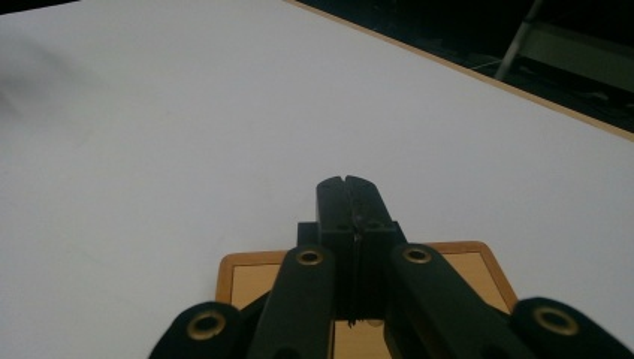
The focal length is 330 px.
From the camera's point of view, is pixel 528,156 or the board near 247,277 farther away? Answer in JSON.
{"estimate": "pixel 528,156"}
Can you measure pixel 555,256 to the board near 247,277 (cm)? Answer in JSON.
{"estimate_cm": 22.7}
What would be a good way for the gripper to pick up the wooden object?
Open the jaws and grip its rim.
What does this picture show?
A dark robot gripper with its jaws together is held over a light wooden object with a raised rim on a white surface.
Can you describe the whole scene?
A black gripper reaches in from the bottom of the view, partly covering a light wooden object with rounded corners and a darker brown rim. The pale surface around it is mostly empty and has a wood-coloured edge. Beyond that edge, the background is dark.
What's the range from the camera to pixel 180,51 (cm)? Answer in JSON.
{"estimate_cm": 39.9}
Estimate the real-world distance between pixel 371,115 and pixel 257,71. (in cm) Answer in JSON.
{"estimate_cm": 14.7}
